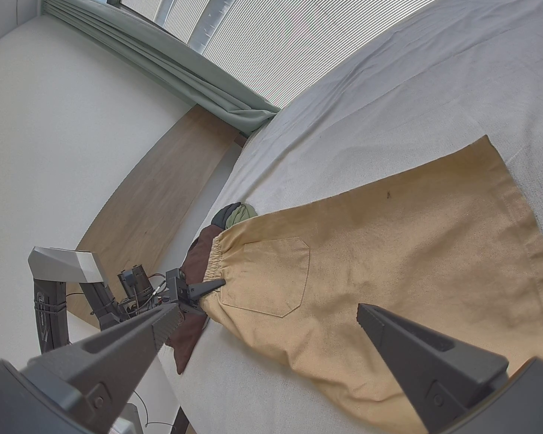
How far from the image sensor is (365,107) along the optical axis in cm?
40.0

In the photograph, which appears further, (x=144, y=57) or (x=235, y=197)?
(x=144, y=57)

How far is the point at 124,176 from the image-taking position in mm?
872

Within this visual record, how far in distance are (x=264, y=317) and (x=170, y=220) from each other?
87.9 cm

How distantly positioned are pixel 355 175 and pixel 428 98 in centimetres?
20.3

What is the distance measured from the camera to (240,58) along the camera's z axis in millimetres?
985

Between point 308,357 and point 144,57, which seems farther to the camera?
point 144,57

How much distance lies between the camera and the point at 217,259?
0.382m

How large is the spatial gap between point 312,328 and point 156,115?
1.410m

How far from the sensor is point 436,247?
151 mm

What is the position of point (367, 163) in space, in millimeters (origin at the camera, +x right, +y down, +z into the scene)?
(166, -92, 308)

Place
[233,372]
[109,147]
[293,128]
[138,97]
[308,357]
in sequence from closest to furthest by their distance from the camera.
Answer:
[308,357]
[233,372]
[293,128]
[109,147]
[138,97]

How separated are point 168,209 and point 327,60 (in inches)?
48.93

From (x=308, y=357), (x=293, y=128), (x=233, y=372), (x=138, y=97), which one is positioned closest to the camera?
(x=308, y=357)

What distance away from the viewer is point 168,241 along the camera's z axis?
0.912 m

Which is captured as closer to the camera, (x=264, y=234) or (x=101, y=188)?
(x=264, y=234)

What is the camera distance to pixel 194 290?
1.115 feet

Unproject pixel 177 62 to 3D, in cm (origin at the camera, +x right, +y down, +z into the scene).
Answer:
(-60.0, -99.1, 94.9)

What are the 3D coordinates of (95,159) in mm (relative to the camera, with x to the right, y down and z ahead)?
(-952, -306, 785)

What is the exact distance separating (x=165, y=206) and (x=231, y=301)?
33.05 inches

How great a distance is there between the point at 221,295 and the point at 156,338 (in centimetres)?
27.7

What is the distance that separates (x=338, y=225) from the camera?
256mm

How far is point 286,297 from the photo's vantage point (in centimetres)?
25.0
